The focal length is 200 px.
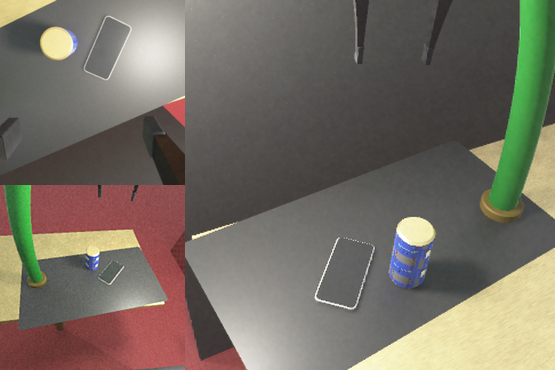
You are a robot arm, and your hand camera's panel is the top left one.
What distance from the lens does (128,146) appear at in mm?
894

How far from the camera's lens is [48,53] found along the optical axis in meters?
0.413

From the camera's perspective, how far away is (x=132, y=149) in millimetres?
862

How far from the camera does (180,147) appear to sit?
75.6 cm

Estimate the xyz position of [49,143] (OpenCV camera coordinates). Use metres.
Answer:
(-0.129, 0.151, 0.602)

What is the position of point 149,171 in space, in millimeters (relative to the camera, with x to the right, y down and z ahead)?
(203, 281, 701)

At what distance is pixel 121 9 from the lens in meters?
0.503

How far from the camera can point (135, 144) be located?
892 millimetres

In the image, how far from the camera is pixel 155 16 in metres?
0.506

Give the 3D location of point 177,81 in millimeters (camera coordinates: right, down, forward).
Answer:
(238, -31, 550)

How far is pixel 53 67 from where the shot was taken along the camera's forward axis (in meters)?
0.543

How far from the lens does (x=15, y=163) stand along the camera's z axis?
621mm
